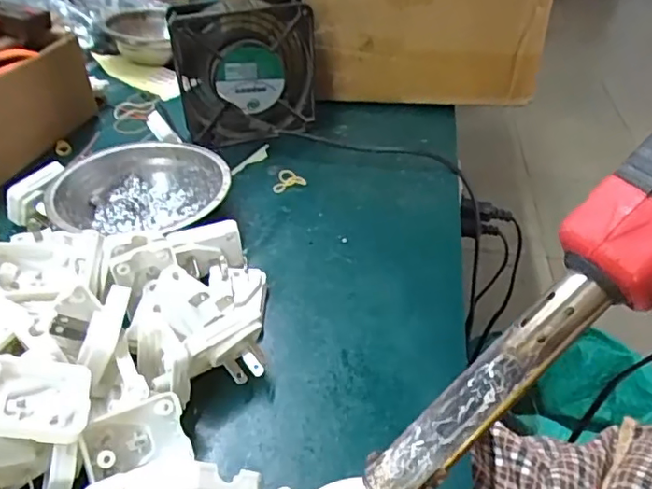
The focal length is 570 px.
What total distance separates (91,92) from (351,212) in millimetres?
304

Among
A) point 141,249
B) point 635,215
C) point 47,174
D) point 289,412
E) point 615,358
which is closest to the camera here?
point 635,215

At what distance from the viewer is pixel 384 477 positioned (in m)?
0.16

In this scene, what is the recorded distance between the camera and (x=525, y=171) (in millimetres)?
1834

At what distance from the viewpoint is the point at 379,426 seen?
1.003 feet

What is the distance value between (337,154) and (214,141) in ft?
0.38

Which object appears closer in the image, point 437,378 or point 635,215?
point 635,215

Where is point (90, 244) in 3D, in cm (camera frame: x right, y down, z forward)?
(-14.7, 0.0, 35.6)

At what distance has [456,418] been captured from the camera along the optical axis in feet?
0.51

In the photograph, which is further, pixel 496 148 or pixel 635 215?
pixel 496 148

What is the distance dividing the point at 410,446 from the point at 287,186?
13.44 inches

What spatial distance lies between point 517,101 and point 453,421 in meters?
0.49

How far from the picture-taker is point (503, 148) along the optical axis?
1.74 metres

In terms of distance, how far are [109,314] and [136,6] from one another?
22.30 inches

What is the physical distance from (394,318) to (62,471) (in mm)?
203

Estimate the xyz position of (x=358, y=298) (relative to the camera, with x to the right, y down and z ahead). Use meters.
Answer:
(0.021, 0.036, 0.380)

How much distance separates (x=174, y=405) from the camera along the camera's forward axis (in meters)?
0.28

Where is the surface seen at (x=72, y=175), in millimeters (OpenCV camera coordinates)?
(-190, -51, 429)

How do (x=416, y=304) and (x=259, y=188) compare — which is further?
(x=259, y=188)

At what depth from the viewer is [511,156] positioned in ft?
5.82

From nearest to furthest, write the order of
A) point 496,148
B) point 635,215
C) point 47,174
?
point 635,215
point 47,174
point 496,148

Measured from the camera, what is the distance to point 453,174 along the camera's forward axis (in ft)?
1.62

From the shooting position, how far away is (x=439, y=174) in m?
0.49
